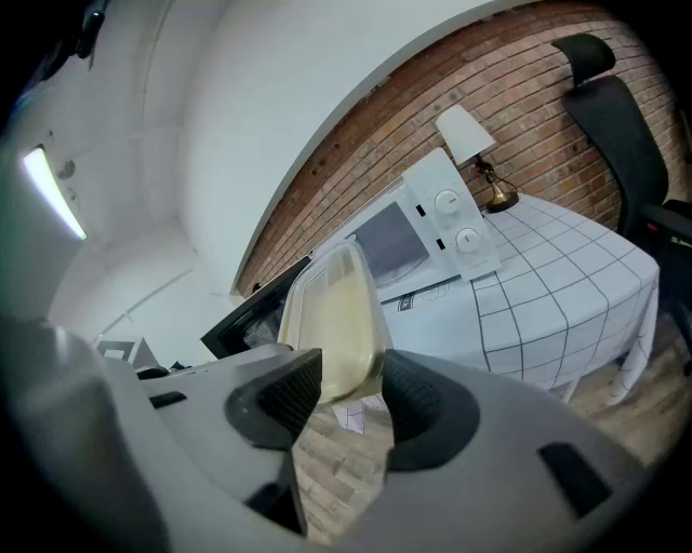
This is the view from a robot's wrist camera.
which one closer to camera, the surface at (395, 191) or the surface at (400, 379)?
the surface at (400, 379)

which one closer to camera, the surface at (422, 142) or the surface at (224, 213)?
the surface at (422, 142)

which one closer to camera, the surface at (395, 337) or the surface at (425, 264)?
the surface at (395, 337)

The surface at (252, 314) closer than 200 millimeters to the lens?
no

